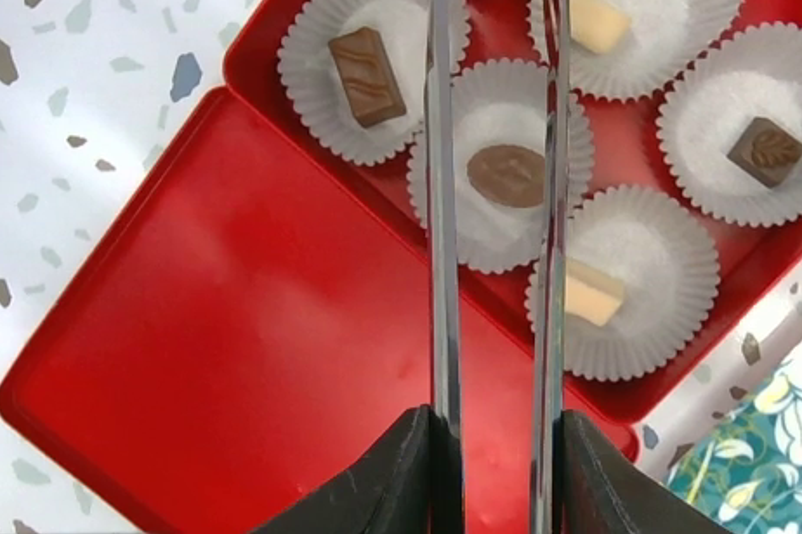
The brown bar at (368, 80) has a width of 2.1 cm.
The true length of the brown bar at (368, 80), not its pixel size, is 3.6 cm.
The depth of the brown bar at (368, 80) is 27.6 cm.
